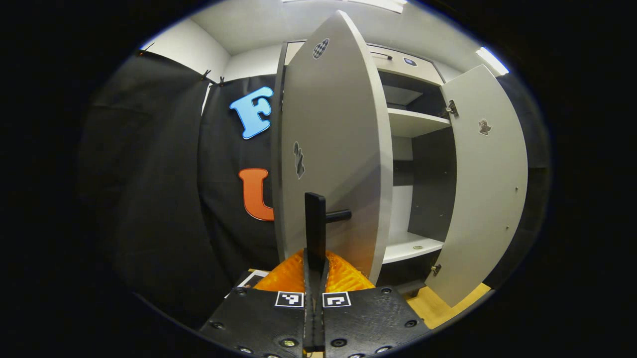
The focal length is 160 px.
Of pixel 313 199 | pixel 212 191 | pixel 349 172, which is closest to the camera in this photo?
pixel 313 199

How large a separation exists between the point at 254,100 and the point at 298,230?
82.2 centimetres

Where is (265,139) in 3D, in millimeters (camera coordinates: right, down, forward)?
(-257, -235, 737)

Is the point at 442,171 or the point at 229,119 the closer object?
the point at 442,171

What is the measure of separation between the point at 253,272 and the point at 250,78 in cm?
118.8

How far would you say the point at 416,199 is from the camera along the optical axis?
533mm

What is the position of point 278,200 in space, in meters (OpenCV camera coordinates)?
(-0.072, 0.041, 0.295)

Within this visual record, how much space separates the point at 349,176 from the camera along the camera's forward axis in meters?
0.144

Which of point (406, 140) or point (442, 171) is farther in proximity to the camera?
point (406, 140)

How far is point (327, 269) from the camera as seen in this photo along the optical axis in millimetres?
103

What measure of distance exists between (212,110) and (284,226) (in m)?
0.857

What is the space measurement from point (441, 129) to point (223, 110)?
3.318ft

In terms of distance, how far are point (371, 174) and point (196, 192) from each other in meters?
0.815

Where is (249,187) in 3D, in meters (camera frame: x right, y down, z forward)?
(-0.330, 0.033, 0.728)

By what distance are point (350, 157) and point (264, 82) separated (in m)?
0.917

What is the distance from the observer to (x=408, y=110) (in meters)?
0.504

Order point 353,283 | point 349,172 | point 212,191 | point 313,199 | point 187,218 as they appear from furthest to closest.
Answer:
point 212,191, point 187,218, point 349,172, point 313,199, point 353,283

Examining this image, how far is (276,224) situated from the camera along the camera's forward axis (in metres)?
0.303

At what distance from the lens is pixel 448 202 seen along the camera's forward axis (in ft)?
1.145

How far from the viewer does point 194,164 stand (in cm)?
61.6

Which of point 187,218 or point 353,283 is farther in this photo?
point 187,218

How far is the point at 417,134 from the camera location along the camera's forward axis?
0.486 metres

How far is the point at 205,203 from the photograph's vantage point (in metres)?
0.683
